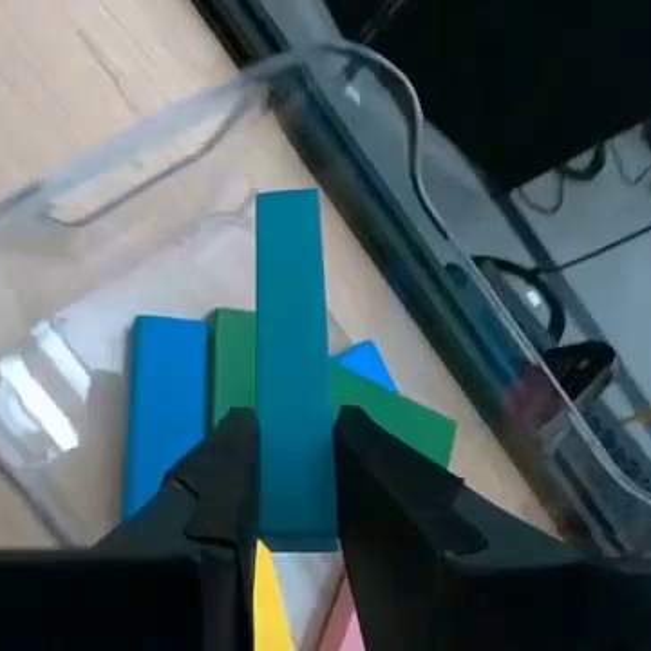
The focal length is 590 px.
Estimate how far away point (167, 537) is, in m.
0.06
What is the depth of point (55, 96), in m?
0.26
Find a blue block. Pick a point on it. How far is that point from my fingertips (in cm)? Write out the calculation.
Where the fingertips would meet: pixel (306, 427), depth ≈ 10.9 cm
Blue block: pixel (169, 340), depth ≈ 23.3 cm
Forward = object depth − fingertip depth = 23.3 − 10.9 = 12.4 cm
Right of the fingertips ≈ -4.3 cm
Down from the fingertips ≈ -1.3 cm
Total distance = √(forward² + right² + down²) = √(12.4² + (-4.3)² + (-1.3)²) = 13.2 cm
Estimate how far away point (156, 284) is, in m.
0.26
